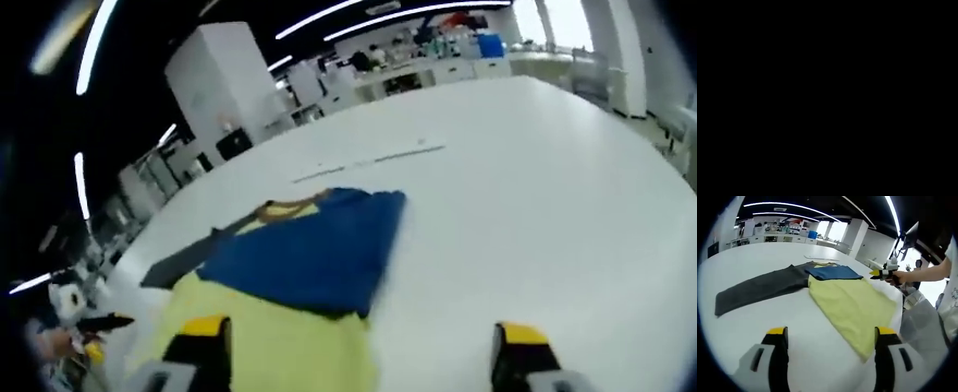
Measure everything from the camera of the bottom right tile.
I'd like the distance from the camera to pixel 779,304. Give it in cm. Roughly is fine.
17
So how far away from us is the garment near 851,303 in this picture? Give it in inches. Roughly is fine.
10
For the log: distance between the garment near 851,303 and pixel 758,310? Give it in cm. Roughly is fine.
25
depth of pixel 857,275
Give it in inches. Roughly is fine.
18
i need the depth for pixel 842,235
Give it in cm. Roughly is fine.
478
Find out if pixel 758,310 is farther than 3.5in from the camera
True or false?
true
